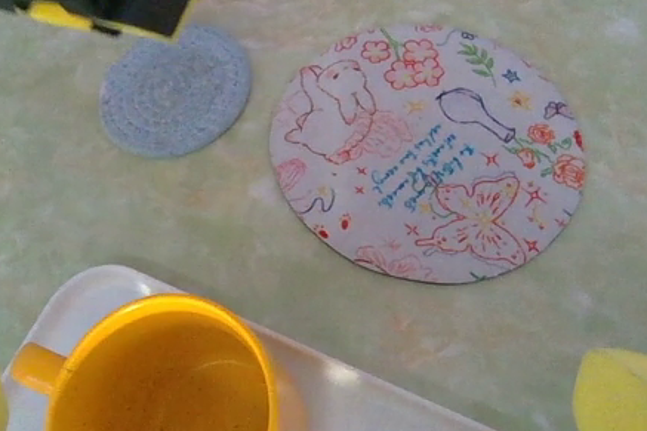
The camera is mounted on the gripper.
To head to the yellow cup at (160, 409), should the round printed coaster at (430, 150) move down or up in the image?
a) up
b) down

b)

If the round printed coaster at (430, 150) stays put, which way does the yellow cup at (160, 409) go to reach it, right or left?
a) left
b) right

b)

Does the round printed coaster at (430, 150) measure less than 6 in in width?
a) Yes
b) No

b)

